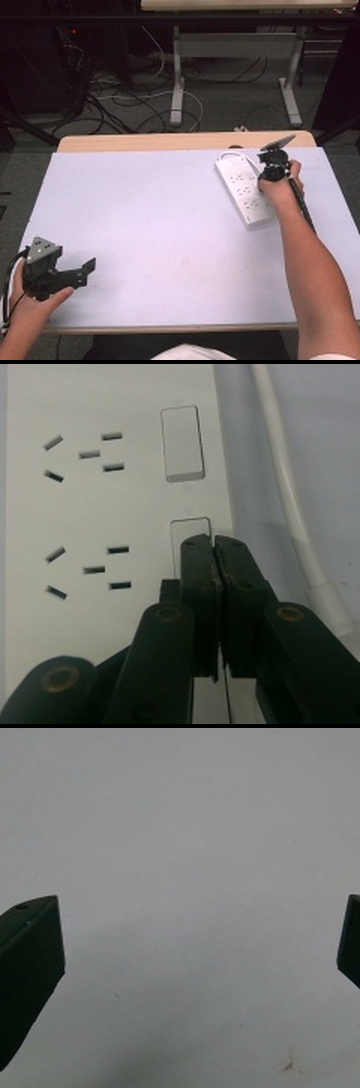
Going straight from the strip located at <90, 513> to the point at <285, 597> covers 8.2 centimeters.
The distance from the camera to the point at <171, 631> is 6.3 centimeters.
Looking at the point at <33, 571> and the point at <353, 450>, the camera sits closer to the point at <33, 571>.
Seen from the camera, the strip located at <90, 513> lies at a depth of 11.9 centimeters.
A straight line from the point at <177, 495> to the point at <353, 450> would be 8.1 centimeters long.
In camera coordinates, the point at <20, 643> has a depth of 11.4 centimeters.
